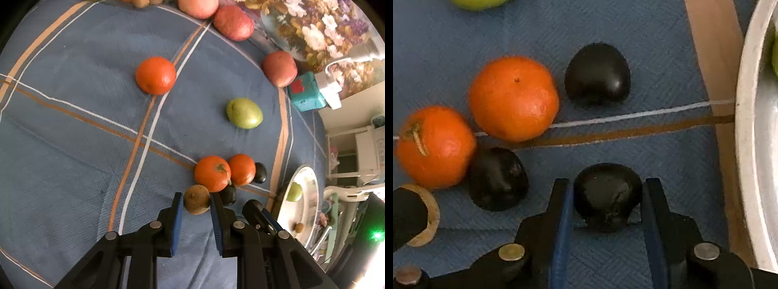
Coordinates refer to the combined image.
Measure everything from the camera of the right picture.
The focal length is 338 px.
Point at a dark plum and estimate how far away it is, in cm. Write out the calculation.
Pixel: (608, 204)
Opposite edges: (608, 163), (608, 232)
Size in the image = 232 − 163 = 69 px
Actual size ≈ 2.6 cm
Depth = focal length × actual size ÷ size in the image = 338 × 2.6 ÷ 69 = 12.7 cm
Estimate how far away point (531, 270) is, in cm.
7.3
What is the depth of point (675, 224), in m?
0.09
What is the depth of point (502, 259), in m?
0.07
